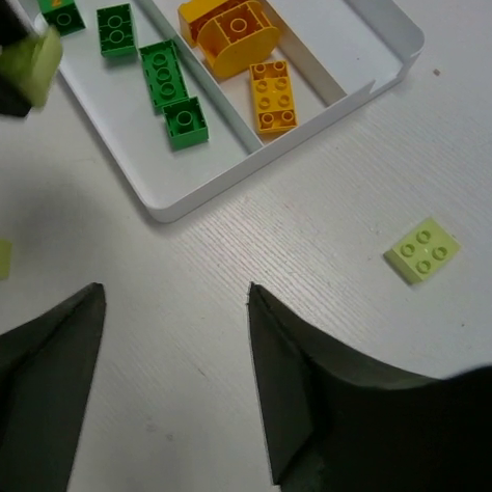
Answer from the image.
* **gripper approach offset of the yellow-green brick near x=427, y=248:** 0.108 meters
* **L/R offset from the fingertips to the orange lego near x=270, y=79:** right by 0.069 meters
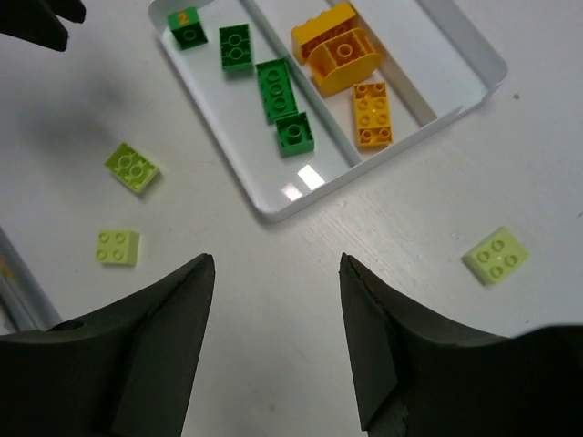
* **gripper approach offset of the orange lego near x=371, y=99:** 0.225 meters
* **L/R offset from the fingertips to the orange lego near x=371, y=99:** right by 0.080 meters
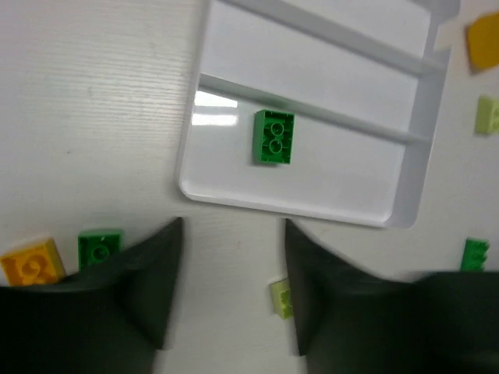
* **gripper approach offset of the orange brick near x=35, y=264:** 0.019 meters
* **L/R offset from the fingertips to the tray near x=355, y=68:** right by 0.125 meters
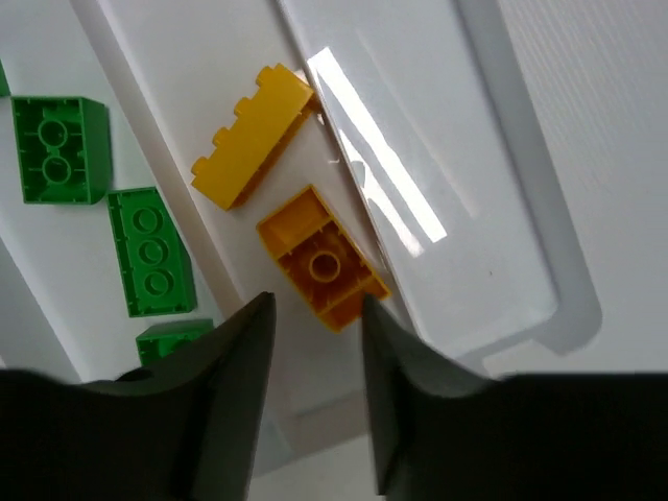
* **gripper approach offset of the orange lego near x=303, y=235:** 0.031 meters
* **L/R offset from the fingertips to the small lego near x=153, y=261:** left by 0.085 meters
